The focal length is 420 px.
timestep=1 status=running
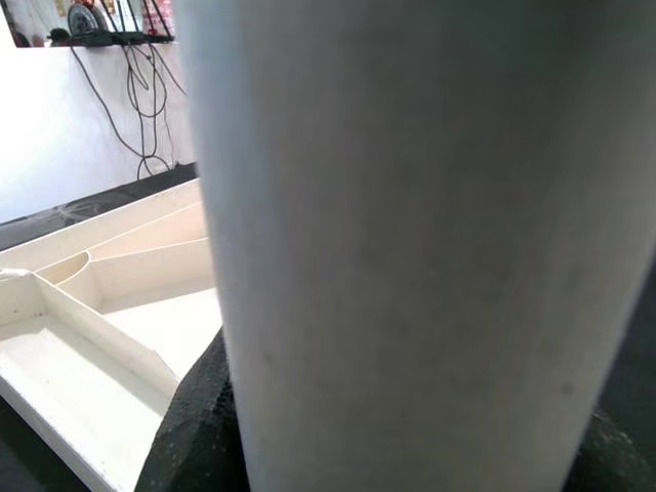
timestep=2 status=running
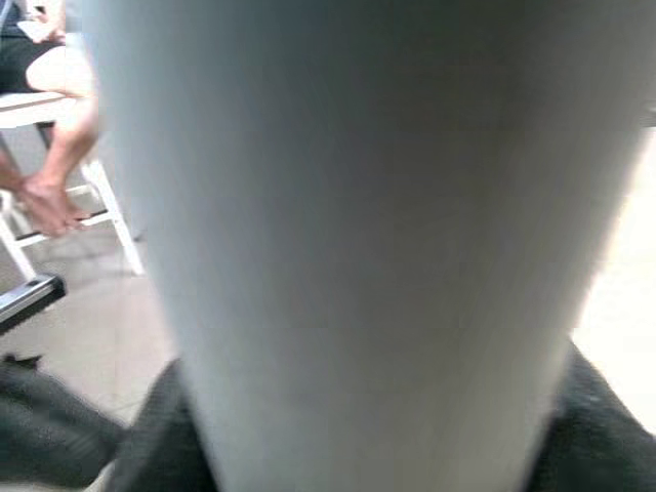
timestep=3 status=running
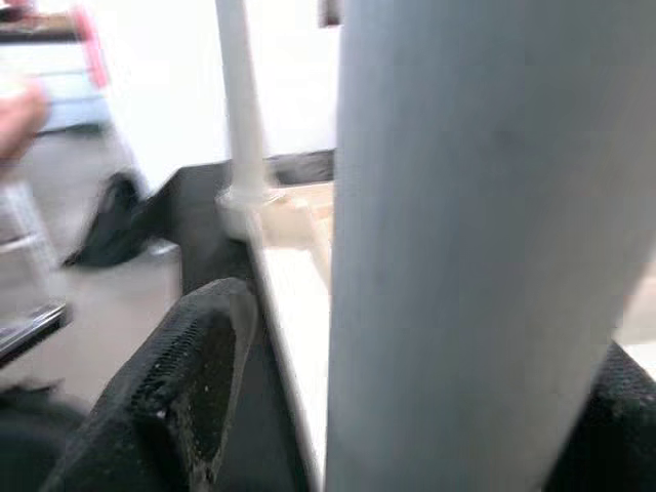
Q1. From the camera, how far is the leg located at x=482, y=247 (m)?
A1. 0.051

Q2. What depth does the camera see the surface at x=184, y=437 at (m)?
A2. 0.063

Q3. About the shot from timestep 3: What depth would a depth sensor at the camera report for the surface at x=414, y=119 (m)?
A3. 0.048

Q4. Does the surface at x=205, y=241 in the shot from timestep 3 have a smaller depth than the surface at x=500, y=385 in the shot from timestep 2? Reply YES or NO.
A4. NO

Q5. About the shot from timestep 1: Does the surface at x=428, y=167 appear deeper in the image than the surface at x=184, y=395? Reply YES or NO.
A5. NO

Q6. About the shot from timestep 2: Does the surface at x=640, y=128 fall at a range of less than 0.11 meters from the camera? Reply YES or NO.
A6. YES

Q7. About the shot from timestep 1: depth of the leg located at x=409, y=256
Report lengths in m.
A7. 0.048

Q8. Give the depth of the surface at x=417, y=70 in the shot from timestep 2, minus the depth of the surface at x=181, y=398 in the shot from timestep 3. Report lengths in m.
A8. -0.023

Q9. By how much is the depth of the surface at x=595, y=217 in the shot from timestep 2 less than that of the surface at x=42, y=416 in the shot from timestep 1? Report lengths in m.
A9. 0.128

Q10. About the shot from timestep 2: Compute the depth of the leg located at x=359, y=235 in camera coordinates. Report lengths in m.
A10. 0.049

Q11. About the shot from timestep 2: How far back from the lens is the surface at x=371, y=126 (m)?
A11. 0.044

